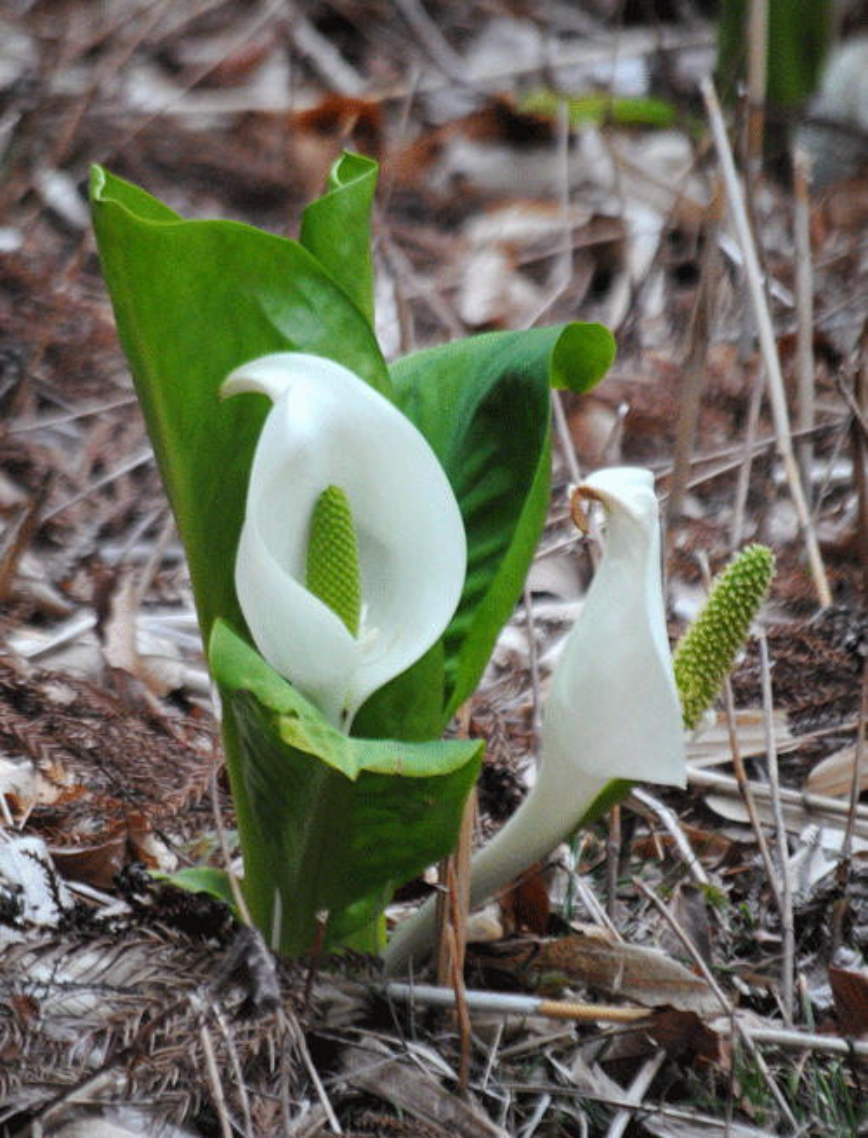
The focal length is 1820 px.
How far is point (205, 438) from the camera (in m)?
0.500
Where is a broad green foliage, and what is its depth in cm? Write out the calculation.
Location: (209, 476)
Endpoints: (334, 170), (368, 927)
Span in pixels = sqrt((368 - 334)^2 + (927 - 170)^2) = 758 px
True span ≈ 20.8 cm
Depth = focal length * true span / span in pixels = 1820 * 20.8 / 758 = 49.9 cm
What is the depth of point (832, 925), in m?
0.595
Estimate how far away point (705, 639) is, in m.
0.501
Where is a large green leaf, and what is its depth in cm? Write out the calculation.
Location: (209, 337)
Endpoints: (205, 635), (216, 222)
Span in pixels = sqrt((216 - 205)^2 + (635 - 222)^2) = 413 px
True span ≈ 11.2 cm
Depth = focal length * true span / span in pixels = 1820 * 11.2 / 413 = 49.4 cm
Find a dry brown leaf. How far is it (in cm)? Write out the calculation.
Location: (627, 972)
Endpoints: (540, 948), (719, 1003)
Span in pixels = sqrt((719 - 540)^2 + (1003 - 948)^2) = 187 px
True span ≈ 5.7 cm
Depth = focal length * true span / span in pixels = 1820 * 5.7 / 187 = 55.5 cm
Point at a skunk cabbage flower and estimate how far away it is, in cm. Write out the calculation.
Location: (591, 703)
Endpoints: (400, 970), (650, 474)
Span in pixels = sqrt((650 - 400)^2 + (970 - 474)^2) = 555 px
True span ≈ 14.7 cm
Depth = focal length * true span / span in pixels = 1820 * 14.7 / 555 = 48.2 cm
